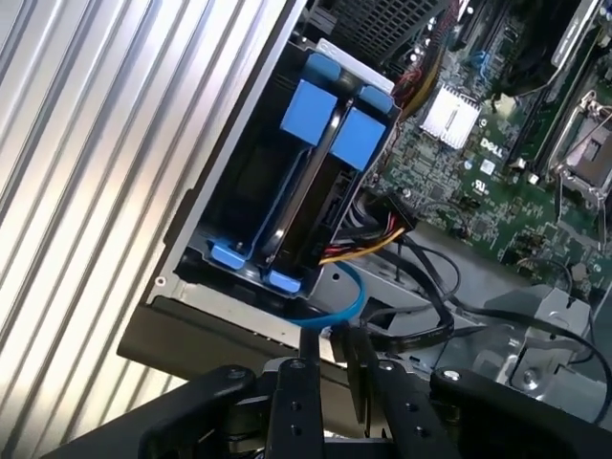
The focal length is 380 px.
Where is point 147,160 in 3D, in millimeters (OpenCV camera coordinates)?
(-139, -65, 329)

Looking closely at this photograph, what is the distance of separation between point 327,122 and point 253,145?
154mm

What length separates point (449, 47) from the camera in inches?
13.34

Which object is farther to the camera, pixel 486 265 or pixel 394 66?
pixel 486 265

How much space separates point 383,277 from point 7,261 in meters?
0.313

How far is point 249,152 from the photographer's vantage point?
1.090 ft

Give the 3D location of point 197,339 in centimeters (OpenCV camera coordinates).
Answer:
(-5.1, 4.9, 17.5)

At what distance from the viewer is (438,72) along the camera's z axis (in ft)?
0.887

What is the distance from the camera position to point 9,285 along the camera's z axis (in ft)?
1.050

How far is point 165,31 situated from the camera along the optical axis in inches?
12.54

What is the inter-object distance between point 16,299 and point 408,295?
328 millimetres

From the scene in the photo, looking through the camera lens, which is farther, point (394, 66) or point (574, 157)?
point (574, 157)

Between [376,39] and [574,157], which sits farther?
[574,157]

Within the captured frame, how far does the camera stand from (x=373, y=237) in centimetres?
20.2

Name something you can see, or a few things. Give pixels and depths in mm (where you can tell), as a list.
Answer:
- disk (325, 183): 199 mm
- motherboard (478, 163): 358 mm
- blue cable (360, 293)

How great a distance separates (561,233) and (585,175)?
0.063 metres

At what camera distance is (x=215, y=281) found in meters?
0.182

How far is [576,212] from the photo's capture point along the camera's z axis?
0.385m
